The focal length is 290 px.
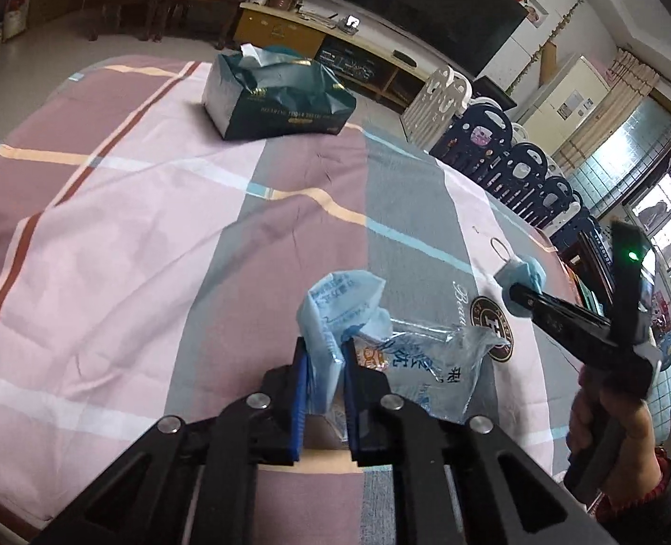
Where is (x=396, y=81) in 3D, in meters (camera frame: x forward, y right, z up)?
(1.835, 0.478, 1.456)

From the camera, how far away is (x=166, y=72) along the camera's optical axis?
276mm

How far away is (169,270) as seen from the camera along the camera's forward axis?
0.15 m

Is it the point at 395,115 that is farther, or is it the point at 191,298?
the point at 395,115

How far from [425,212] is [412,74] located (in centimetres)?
208.8

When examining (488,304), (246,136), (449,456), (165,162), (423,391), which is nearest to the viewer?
(449,456)

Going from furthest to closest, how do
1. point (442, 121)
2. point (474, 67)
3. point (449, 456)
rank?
point (474, 67) > point (442, 121) > point (449, 456)

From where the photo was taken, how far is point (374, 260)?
25.0 centimetres

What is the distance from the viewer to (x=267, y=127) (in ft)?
0.85

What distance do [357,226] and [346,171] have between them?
77 millimetres

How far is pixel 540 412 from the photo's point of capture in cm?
25.4

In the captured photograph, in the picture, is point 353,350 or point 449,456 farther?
point 353,350

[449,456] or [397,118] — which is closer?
[449,456]

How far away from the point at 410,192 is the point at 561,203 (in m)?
1.93

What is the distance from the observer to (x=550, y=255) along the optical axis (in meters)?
0.55

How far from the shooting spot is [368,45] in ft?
5.32

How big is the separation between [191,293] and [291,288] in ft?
0.22

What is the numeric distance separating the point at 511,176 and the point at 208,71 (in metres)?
1.72

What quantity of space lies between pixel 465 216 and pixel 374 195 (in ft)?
0.57

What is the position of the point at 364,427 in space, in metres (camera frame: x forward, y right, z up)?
(0.071, 0.008, -0.042)

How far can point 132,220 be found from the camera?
0.16m

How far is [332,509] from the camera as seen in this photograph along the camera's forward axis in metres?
0.13

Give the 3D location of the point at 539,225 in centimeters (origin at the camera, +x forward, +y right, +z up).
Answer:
(171.1, 148.7, 33.9)
